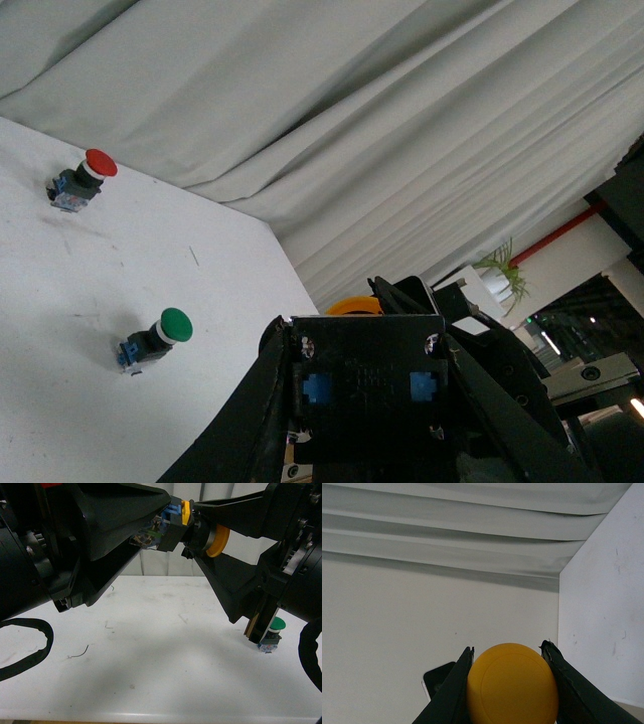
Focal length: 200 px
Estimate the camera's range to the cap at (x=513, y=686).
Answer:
74mm
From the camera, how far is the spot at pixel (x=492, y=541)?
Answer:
670mm
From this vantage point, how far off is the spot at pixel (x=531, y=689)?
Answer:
74mm
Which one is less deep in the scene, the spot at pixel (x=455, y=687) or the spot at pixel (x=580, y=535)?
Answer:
the spot at pixel (x=455, y=687)
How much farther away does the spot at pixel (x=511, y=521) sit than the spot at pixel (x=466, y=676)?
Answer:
491mm
